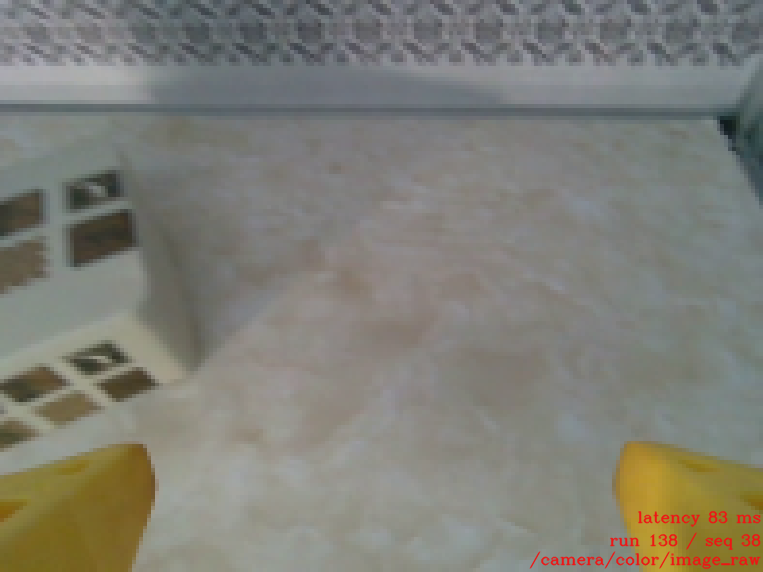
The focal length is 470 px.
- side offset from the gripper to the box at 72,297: 17 cm to the left
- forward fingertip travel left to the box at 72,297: 16 cm
